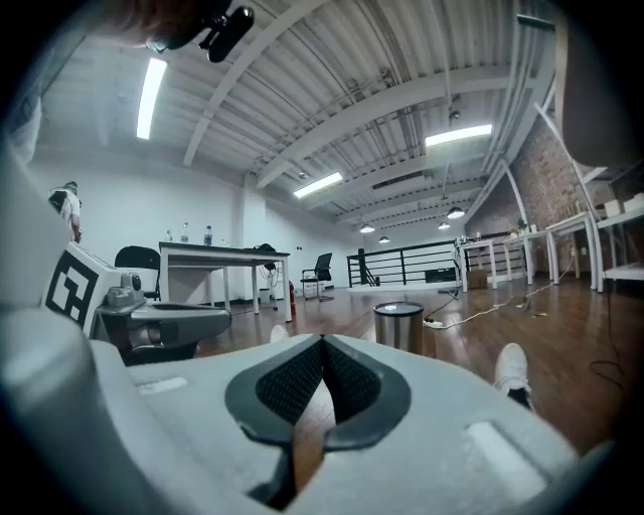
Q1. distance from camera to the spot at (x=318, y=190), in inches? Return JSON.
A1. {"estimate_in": 171.6}

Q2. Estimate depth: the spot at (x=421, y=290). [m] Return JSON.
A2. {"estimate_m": 2.811}

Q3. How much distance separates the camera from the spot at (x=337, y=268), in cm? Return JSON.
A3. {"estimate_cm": 610.5}

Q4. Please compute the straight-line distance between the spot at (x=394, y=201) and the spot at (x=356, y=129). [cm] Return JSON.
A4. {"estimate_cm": 341.2}

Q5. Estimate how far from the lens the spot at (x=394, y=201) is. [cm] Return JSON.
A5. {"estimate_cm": 501.1}

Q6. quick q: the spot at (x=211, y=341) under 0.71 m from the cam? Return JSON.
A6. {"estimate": false}

